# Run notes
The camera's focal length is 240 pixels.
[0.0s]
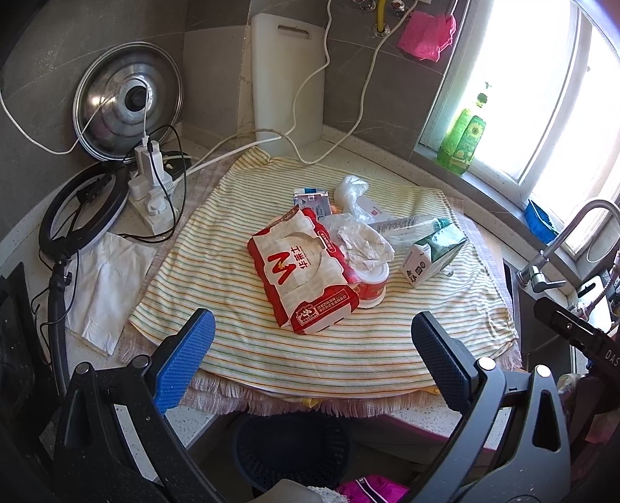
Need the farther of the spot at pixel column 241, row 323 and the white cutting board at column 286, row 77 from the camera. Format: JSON {"answer": "white cutting board at column 286, row 77"}
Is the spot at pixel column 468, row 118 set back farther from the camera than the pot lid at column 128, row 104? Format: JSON {"answer": true}
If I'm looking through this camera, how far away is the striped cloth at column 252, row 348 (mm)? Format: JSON {"answer_mm": 247}
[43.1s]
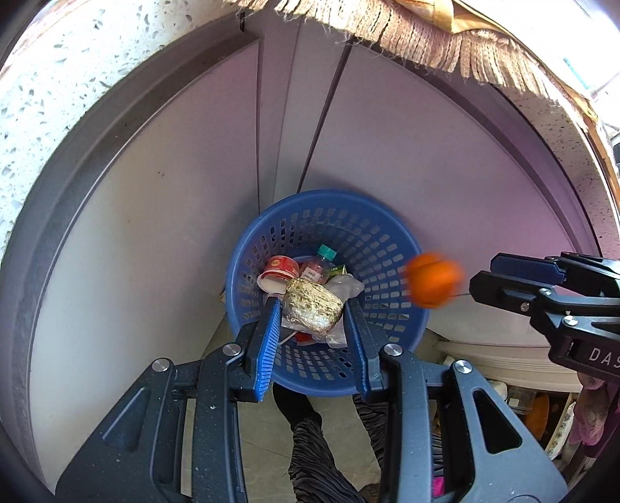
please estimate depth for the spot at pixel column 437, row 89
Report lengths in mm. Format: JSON {"answer_mm": 134}
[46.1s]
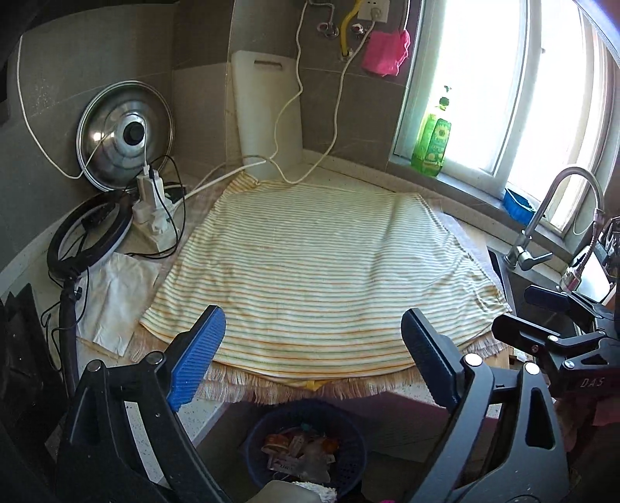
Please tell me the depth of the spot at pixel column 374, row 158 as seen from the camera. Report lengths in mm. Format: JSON {"answer_mm": 687}
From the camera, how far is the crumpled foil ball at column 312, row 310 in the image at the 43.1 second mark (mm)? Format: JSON {"answer_mm": 110}
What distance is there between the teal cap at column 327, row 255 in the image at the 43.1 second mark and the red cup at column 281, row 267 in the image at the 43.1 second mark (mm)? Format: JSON {"answer_mm": 103}
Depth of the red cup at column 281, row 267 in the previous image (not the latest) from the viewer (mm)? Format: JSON {"answer_mm": 382}
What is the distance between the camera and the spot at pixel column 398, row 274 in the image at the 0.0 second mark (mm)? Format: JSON {"answer_mm": 355}
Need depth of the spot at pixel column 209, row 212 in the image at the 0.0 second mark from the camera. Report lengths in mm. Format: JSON {"answer_mm": 373}
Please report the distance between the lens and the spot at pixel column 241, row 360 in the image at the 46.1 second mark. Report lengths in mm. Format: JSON {"answer_mm": 251}
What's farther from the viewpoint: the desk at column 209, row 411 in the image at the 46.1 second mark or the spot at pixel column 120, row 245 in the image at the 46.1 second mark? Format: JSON {"answer": "spot at pixel column 120, row 245 in the image at the 46.1 second mark"}
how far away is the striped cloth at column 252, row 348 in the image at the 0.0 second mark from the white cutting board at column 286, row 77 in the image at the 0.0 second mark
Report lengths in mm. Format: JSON {"answer_mm": 540}
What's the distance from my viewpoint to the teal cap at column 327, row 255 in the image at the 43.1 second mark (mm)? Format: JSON {"answer_mm": 447}
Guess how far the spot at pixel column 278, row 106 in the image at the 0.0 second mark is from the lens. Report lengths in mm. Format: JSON {"answer_mm": 476}
